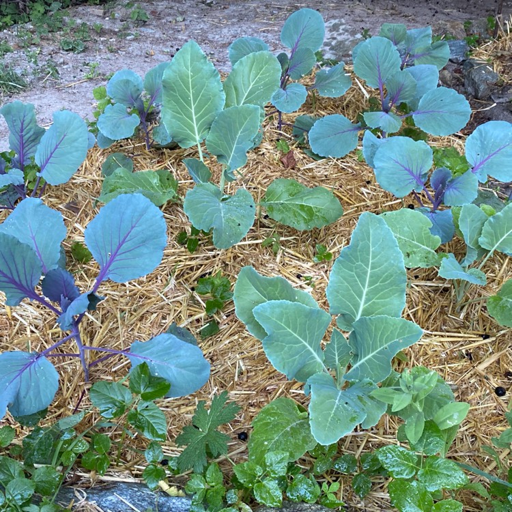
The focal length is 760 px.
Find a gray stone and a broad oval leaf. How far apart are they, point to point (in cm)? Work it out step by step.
Gray stone: pixel (479, 78), depth ≈ 197.3 cm
Broad oval leaf: pixel (367, 274), depth ≈ 115.8 cm
Offset across the image ≈ 64.2 cm
Depth offset = 197.3 − 115.8 = 81.5 cm
Total distance = √(offset across the image² + depth offset²) = √(64.2² + 81.5²) = 103.7 cm
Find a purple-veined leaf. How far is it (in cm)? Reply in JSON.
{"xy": [127, 238], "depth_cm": 116.4}
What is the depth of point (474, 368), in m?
1.241
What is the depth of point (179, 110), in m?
1.419
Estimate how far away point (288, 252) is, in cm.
142.1
